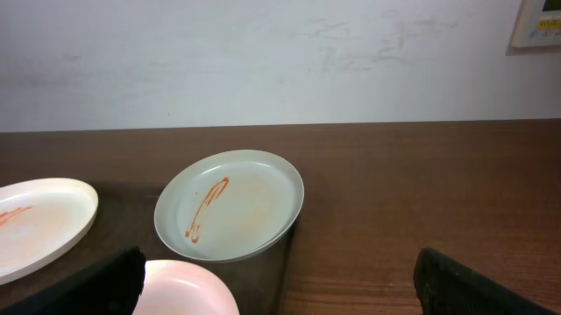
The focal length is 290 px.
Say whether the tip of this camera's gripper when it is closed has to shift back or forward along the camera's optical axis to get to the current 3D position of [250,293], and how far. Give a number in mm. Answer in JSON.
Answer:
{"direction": "forward", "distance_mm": 178}

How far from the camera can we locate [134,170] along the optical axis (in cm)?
50.4

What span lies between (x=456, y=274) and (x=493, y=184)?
1.309 ft

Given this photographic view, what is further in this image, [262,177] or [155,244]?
[262,177]

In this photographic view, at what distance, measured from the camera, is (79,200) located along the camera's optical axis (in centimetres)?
41.1

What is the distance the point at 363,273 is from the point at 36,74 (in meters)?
0.789

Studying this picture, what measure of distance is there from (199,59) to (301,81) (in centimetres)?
21.4

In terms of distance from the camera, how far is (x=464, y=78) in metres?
0.531

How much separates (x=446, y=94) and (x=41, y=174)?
775mm

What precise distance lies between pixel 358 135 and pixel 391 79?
12.6cm

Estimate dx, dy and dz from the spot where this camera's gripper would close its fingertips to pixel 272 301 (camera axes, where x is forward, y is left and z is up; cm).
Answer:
(16.9, 0.5, -10.0)

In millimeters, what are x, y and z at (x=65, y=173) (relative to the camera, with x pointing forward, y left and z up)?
(510, 385, -31)

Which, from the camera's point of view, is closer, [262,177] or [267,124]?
[262,177]

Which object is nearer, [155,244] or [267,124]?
[155,244]

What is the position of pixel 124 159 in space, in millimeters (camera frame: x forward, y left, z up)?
(542, 293, -6)

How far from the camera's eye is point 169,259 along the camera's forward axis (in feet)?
1.053

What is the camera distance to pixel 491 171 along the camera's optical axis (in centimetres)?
41.0

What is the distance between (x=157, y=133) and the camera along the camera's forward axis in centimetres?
64.3

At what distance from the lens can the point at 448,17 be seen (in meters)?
0.484

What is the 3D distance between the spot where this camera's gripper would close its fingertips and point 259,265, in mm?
222

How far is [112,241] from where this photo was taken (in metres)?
0.353

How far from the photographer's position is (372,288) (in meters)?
0.267

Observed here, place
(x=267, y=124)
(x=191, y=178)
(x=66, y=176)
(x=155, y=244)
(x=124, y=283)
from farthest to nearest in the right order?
1. (x=267, y=124)
2. (x=66, y=176)
3. (x=191, y=178)
4. (x=155, y=244)
5. (x=124, y=283)

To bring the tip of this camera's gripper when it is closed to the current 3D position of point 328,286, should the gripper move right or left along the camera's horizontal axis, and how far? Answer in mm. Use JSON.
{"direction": "right", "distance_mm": 49}

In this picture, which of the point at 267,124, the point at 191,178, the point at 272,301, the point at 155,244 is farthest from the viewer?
the point at 267,124

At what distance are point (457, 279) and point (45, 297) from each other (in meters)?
0.097

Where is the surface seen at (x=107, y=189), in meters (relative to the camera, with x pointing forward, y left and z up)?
(0.454, 0.274, -0.053)
